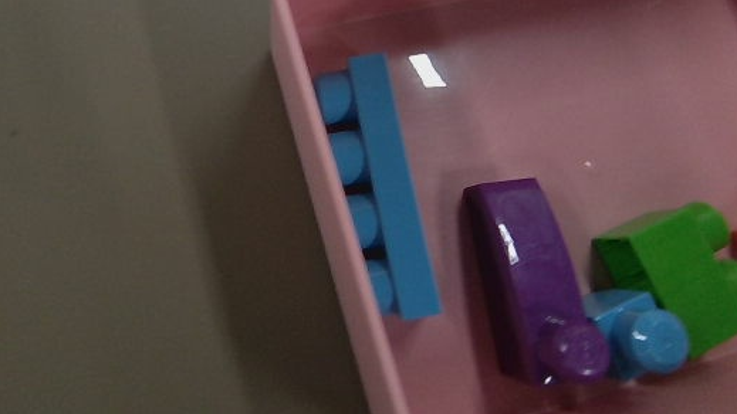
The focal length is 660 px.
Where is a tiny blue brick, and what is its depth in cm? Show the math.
Pixel: (649, 339)
Edges: (622, 290), (656, 371)
Size in pixels = sqrt((656 - 622)**2 + (371 - 290)**2) = 88 px
Real size ~ 4.0 cm
Distance = focal length * real size / size in pixels = 660 * 4.0 / 88 = 30.0 cm
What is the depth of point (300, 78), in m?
0.251
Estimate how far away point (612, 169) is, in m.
0.361
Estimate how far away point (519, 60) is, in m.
0.371
